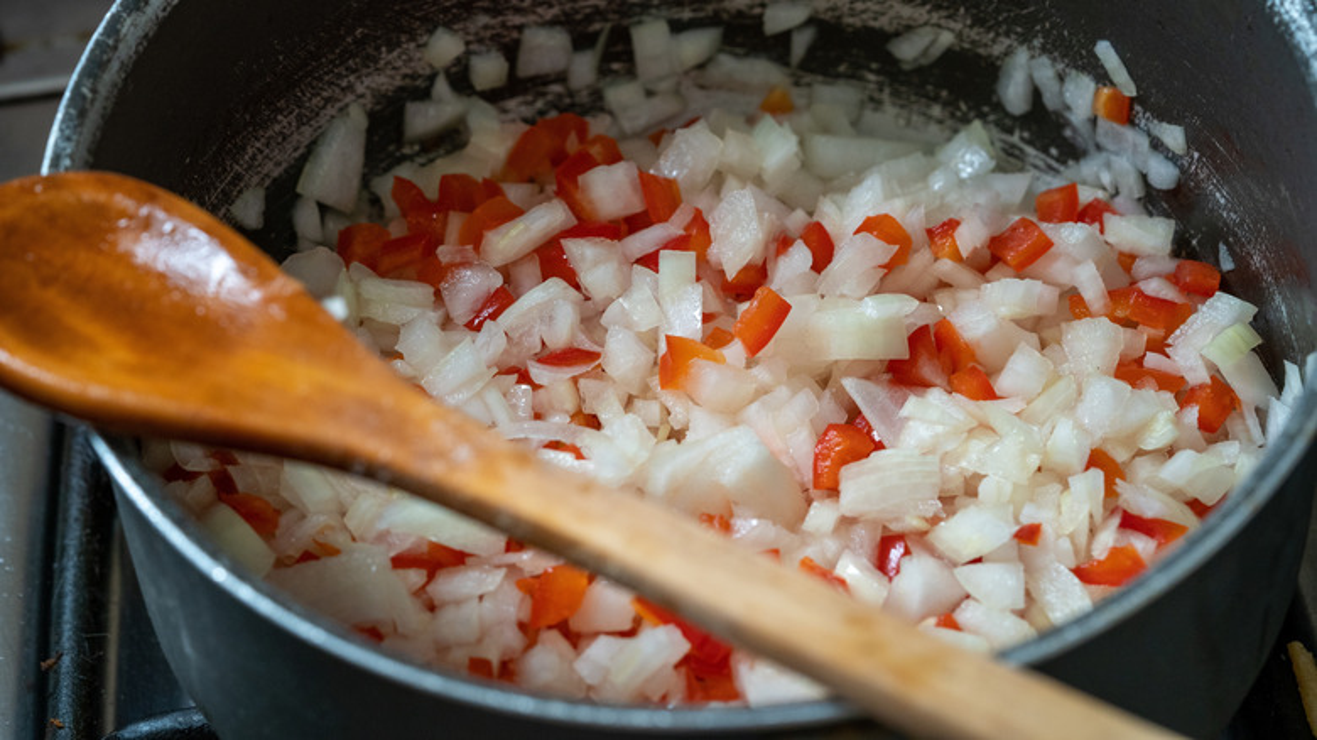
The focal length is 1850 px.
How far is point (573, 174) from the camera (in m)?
0.344
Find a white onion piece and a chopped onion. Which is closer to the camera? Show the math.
White onion piece: pixel (352, 588), depth ≈ 27.4 cm
Chopped onion: pixel (336, 161), depth ≈ 34.0 cm
Depths: 27.4 < 34.0
Answer: white onion piece
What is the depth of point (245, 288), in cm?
25.5
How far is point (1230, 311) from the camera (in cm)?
31.3
